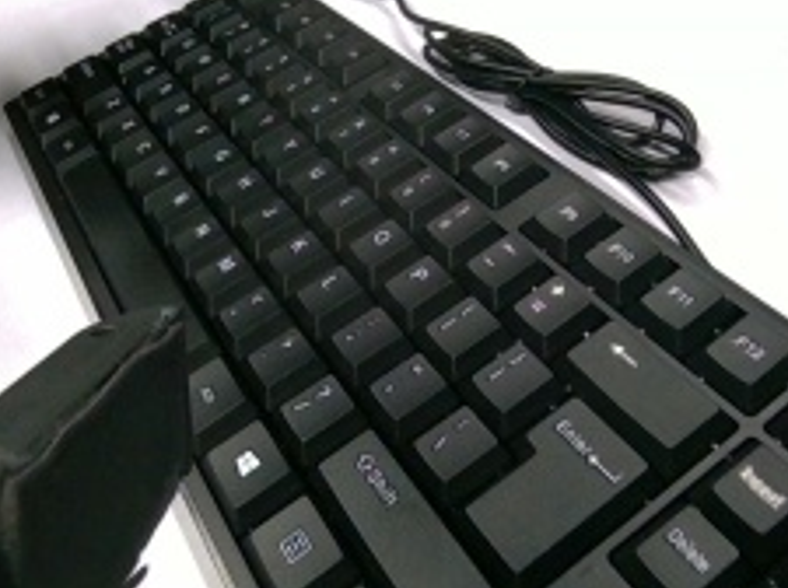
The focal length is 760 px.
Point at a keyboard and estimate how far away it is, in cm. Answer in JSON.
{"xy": [523, 516], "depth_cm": 14.7}
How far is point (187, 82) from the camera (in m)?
0.29
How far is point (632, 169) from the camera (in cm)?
22.8
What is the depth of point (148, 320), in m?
0.09
